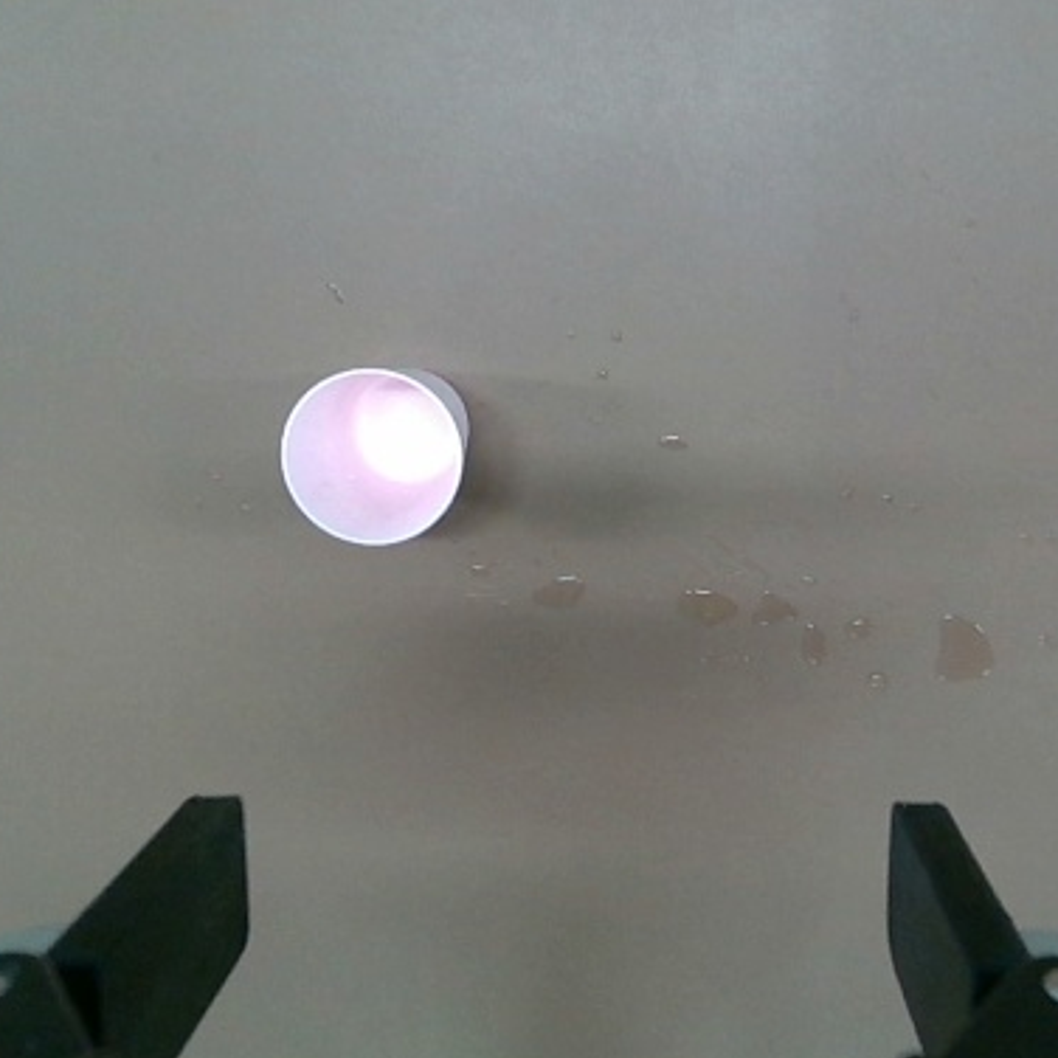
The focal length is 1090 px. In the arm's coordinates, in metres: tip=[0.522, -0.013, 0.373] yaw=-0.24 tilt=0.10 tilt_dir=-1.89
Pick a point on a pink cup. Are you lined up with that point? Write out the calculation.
Pink cup: pixel (372, 437)
Where the gripper would land: (627, 398)
Offset right in the picture: about -0.123 m
Offset up in the picture: about -0.015 m
Picture right, in the arm's axes = (cos(yaw), sin(yaw)) = (cos(-0.24), sin(-0.24)) = (0.971, -0.238)
Picture up, in the arm's axes = (-sin(yaw), cos(yaw)) = (0.238, 0.971)
Move = offset right * picture right + offset up * picture up = -0.123 * (0.971, -0.238) + (-0.015) * (0.238, 0.971) = (-0.123, 0.015) m
New position = tip + move = (0.522, -0.013) + (-0.123, 0.015) = (0.399, 0.002) m
Distance to move = sqrt((-0.123)^2 + 0.015^2) = 0.124 m
Lined up (within 0.02 m)? 0.124 >= 0.02, so no
